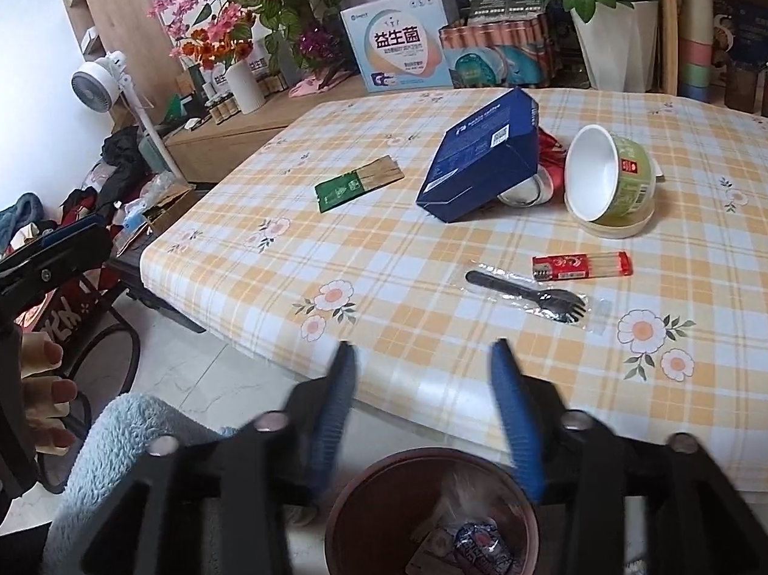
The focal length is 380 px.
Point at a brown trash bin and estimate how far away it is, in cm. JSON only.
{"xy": [431, 537], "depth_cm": 52.7}
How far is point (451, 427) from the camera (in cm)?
24.3
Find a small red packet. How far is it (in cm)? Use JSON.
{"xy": [582, 265], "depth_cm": 29.2}
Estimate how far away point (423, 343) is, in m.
0.287
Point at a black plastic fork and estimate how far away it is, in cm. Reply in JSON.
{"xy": [530, 295], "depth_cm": 29.2}
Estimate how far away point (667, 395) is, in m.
0.202
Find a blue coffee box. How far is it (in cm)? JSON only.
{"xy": [484, 158], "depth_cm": 31.3}
